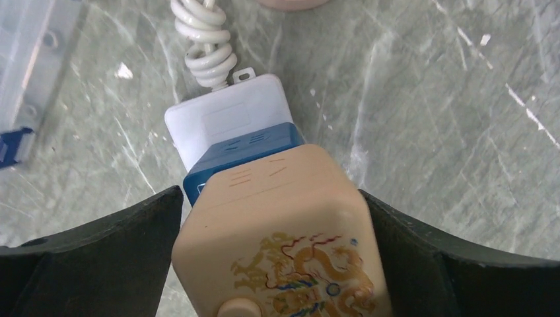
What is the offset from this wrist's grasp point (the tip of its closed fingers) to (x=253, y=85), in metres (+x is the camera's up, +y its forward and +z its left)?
(0.065, 0.033, 0.010)

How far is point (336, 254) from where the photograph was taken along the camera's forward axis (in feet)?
0.277

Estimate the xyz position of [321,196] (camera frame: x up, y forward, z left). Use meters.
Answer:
(-0.011, 0.085, -0.013)

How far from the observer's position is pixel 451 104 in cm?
21.4

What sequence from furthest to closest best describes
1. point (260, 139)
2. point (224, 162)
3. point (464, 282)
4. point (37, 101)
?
point (37, 101)
point (260, 139)
point (224, 162)
point (464, 282)

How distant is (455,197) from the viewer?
235mm

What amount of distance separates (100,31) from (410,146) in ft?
0.791

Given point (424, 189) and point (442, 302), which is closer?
point (442, 302)

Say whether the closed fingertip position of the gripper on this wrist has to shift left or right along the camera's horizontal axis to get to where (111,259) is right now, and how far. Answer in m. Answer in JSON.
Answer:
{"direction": "left", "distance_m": 0.045}

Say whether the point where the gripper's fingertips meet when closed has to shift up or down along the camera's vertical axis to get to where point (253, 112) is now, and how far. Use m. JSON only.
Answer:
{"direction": "up", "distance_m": 0.048}

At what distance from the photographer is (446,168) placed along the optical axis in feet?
0.748

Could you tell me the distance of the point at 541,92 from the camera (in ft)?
0.699

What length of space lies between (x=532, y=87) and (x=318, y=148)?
7.84 inches

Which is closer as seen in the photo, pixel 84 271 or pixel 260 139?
pixel 84 271

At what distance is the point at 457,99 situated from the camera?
213 millimetres

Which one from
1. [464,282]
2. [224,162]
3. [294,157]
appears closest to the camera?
[464,282]

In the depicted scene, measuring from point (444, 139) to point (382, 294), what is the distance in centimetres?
17.5

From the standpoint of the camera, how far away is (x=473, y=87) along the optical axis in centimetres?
21.1

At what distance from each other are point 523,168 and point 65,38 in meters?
0.360

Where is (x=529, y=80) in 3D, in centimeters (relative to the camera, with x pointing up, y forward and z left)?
(6.0, 21.0, -18.7)

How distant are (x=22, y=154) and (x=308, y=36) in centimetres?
21.3

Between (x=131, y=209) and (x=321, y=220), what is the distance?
0.074 metres

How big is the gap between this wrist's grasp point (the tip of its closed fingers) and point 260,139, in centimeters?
3.2

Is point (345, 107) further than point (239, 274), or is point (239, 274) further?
point (345, 107)

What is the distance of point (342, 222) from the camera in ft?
0.273

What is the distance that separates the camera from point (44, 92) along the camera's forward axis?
203 mm

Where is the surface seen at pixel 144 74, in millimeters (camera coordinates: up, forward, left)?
(62, 203, 97)
